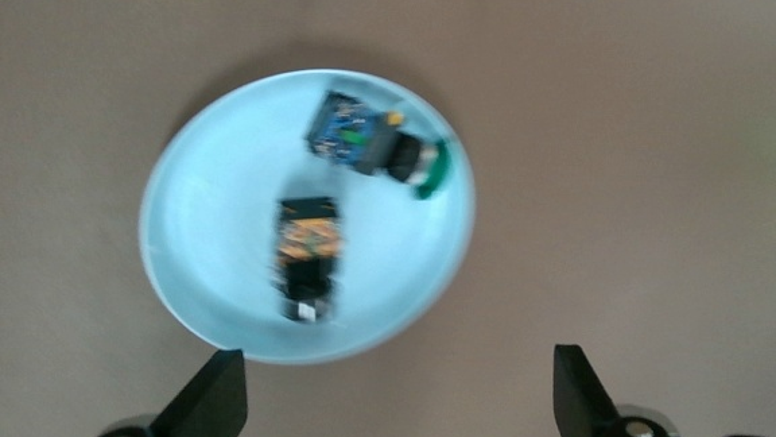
Gripper needs to face the pale blue plate at column 216, row 221. What's the shift across and up/down? Answer in mm.

Go 115 millimeters to the left and 15 millimeters up.

What's the spacing between the jaw tips and the orange switch at column 306, row 259? Answer in mm.

Looks like 142 millimeters.

Along the approach vector, what's the offset from the TCP to the pale blue plate at column 216, row 221? Answer in mm.

That'd be 134 millimeters.

